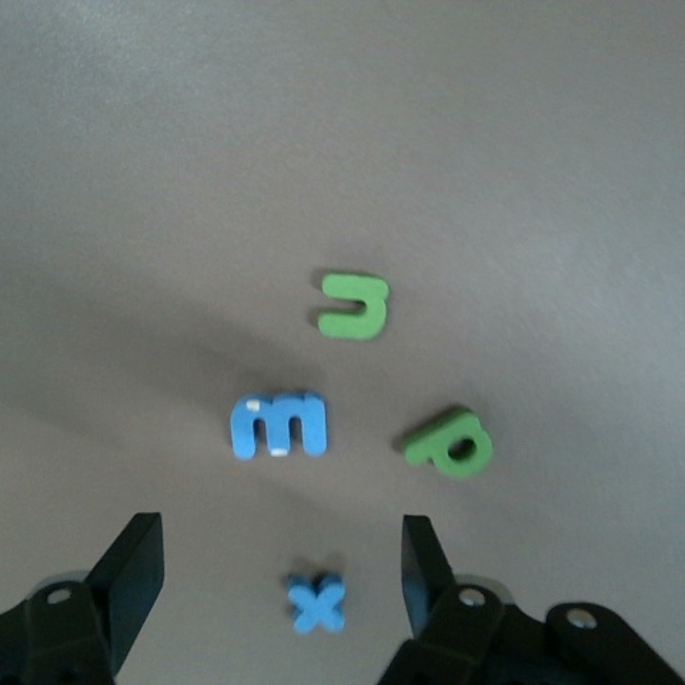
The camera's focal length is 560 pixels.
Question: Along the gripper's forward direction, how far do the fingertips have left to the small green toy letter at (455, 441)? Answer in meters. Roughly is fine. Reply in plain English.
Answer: Ignoring sideways offset, the small green toy letter at (455, 441) is ahead of the fingertips along the tool axis by 0.06 meters.

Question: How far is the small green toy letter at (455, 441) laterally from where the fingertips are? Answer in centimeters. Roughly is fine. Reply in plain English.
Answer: The left/right gap between the gripper fingers and the small green toy letter at (455, 441) measures 7 centimeters to the right.

